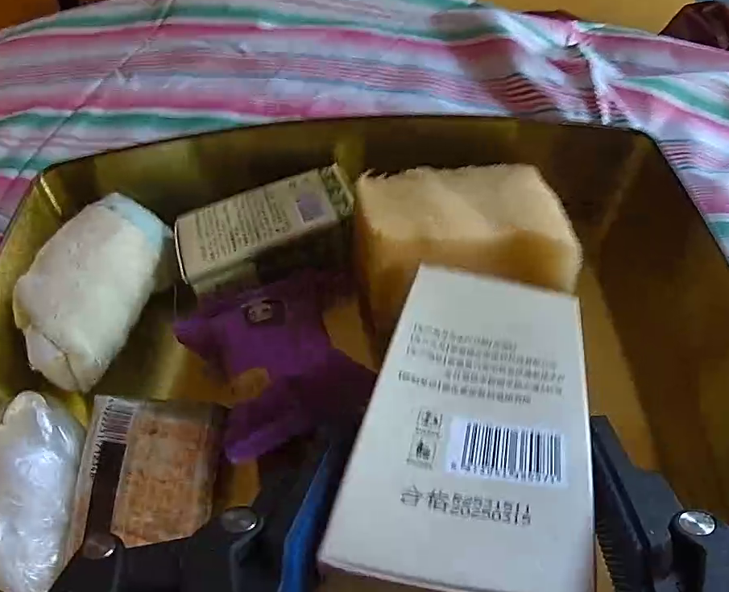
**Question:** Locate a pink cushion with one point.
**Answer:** This image doesn't seem to have a pink cushion in it.

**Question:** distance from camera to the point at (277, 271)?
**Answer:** 18.5 centimetres.

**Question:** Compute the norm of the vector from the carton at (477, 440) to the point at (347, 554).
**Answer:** Straight line: 3.4 centimetres.

